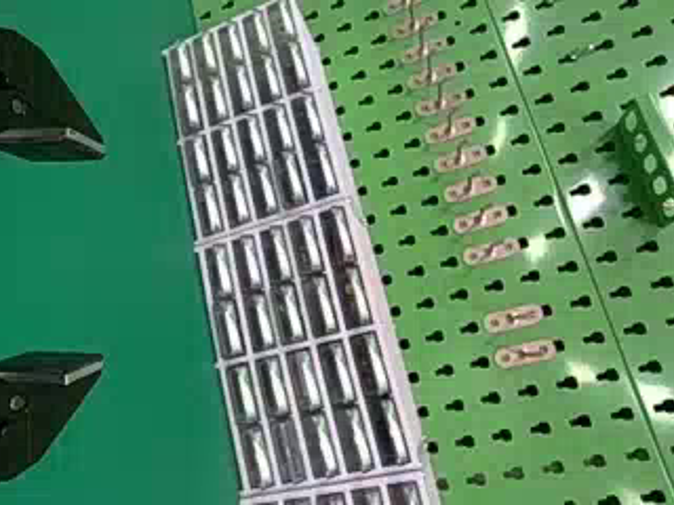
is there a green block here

Yes.

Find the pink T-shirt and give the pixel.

Not visible.

